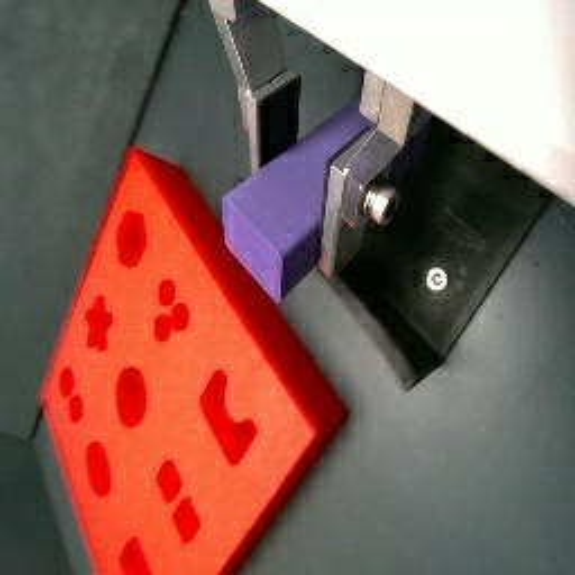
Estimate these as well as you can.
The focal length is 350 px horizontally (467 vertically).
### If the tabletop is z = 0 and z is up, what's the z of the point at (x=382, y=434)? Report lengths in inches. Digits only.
0.0

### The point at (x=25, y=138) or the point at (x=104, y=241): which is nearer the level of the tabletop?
point at (x=104, y=241)

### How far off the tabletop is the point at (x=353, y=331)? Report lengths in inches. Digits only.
0.0

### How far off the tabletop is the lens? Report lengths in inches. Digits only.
8.8

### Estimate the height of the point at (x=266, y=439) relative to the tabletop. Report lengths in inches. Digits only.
2.0

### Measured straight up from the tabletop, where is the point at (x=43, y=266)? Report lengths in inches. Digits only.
1.4

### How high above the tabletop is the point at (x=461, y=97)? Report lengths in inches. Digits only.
6.0

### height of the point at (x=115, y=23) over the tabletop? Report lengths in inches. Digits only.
1.6

